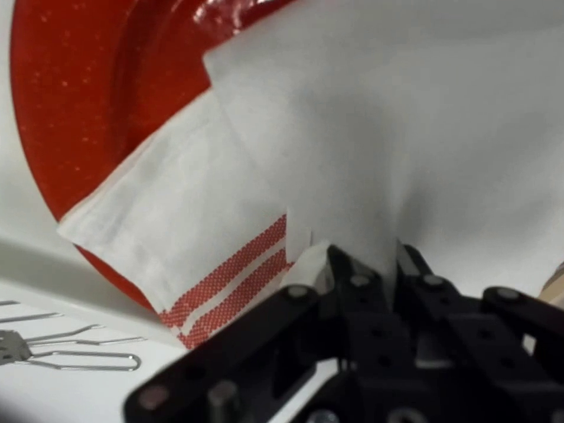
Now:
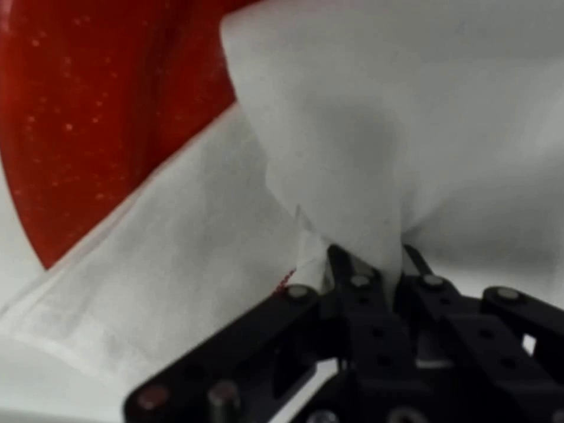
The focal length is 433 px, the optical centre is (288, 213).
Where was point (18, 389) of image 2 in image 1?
[35, 229]
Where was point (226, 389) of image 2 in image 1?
on the gripper
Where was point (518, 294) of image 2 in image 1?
on the gripper
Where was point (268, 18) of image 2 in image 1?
out of view
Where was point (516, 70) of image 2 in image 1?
out of view
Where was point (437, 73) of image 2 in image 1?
out of view
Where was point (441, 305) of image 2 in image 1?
on the gripper
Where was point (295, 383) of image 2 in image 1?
on the gripper
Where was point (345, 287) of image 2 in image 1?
on the gripper
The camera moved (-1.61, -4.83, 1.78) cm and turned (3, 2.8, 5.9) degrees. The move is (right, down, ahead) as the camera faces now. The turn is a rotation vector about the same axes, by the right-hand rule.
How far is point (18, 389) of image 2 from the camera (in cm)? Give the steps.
In image 1: (35, 229)
Lens distortion: small
Corrected for the turn = (35, 229) rotated by (-3, -2.8, -5.9) degrees = (9, 281)
Parallax in y = 281 - 389 = -108 px
Pixels from centre = 281 - 213 = 68 px
Depth = (focal length * move down - pixels from centre * move ahead) / parallax = (433 * (-4.83) - 68 * 1.78) / (-108) = (-2091.39 - 121.04) / (-108) = -2212.43 / (-108) = 20.5 cm
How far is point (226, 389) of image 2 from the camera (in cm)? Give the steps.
In image 1: it moves with the camera, so can't triangulate
Depth by eye ~ 8.8 cm
